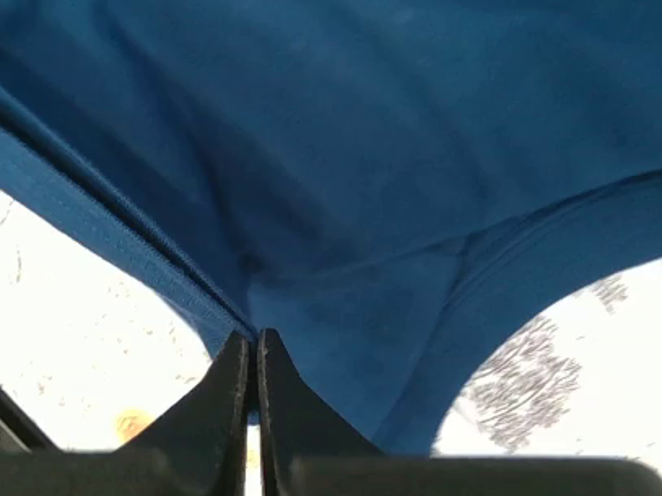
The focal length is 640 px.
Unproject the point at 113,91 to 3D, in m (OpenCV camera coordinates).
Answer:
(-0.074, -0.053, 0.212)

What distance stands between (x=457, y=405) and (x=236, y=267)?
9.3 cm

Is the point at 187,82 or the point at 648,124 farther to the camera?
the point at 187,82

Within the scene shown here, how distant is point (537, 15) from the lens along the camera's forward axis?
6.33 inches

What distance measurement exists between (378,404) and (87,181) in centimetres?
12.7

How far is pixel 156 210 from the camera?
21.5 centimetres

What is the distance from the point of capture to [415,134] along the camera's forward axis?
18.8cm

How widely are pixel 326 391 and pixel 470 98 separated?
0.389 ft

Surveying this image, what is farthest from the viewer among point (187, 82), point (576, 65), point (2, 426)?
point (2, 426)

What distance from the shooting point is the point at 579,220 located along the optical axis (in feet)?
0.617

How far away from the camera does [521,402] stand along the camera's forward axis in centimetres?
22.3

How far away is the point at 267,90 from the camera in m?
0.198

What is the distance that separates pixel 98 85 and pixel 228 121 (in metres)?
0.049

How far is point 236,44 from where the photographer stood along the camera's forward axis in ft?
0.638

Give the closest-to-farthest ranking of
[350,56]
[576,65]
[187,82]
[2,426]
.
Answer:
[576,65]
[350,56]
[187,82]
[2,426]

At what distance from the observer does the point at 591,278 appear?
0.195 metres

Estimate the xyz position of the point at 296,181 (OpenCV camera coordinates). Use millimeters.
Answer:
(-11, -21, 207)

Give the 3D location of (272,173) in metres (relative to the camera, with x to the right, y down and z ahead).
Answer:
(-0.019, -0.024, 0.209)

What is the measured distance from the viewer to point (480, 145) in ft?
0.592

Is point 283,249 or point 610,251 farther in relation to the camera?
point 283,249

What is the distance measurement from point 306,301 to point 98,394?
145 mm

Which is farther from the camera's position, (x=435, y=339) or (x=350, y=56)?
(x=435, y=339)

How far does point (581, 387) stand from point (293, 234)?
10.5 cm
